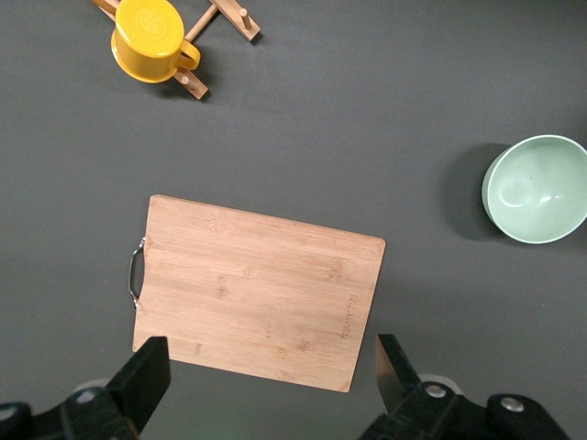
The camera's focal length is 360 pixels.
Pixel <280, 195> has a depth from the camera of 500 mm.
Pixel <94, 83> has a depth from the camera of 480 mm.
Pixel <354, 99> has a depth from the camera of 479 mm.
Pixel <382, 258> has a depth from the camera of 512 mm.
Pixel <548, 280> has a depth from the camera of 513 mm.
